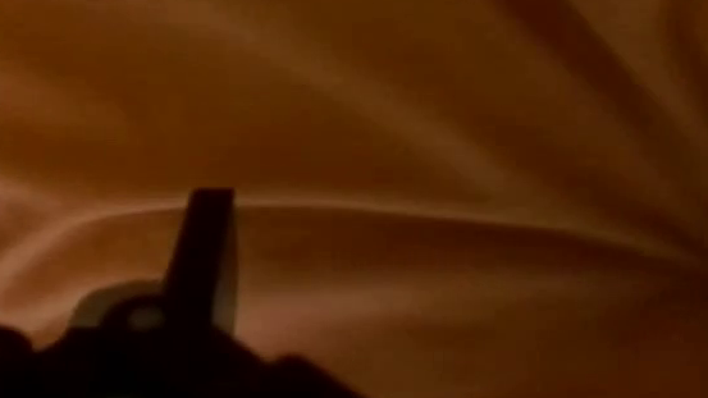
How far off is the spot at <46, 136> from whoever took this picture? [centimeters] 17.3 centimeters.
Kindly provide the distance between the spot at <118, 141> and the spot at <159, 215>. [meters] 0.016 meters.
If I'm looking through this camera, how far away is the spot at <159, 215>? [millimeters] 175 millimeters.
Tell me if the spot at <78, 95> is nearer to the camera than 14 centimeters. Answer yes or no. No.
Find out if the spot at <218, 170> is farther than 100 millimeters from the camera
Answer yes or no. Yes.
